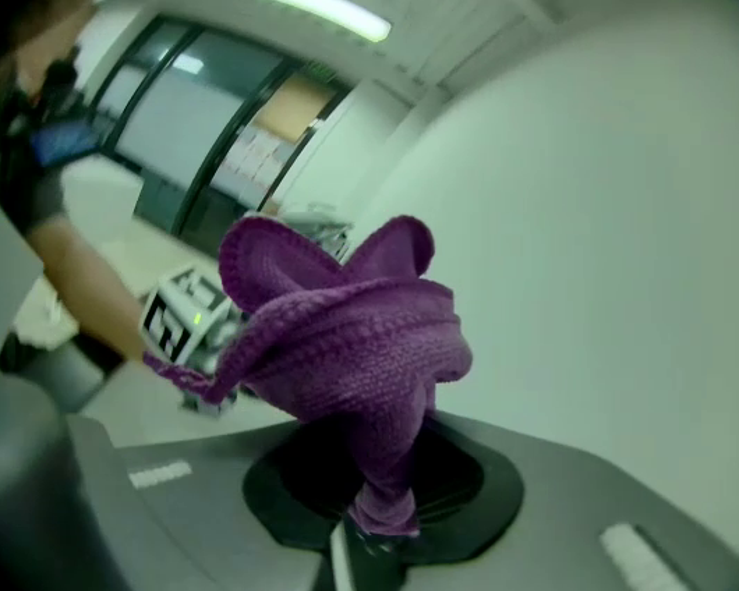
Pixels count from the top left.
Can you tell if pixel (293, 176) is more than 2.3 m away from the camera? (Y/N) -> N
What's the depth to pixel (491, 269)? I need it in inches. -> 12.7 in
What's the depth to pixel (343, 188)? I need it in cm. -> 187.7 cm
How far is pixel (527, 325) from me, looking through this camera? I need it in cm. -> 22.4 cm
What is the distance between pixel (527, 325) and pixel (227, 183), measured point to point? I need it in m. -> 2.673 m
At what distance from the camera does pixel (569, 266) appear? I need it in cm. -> 20.1 cm
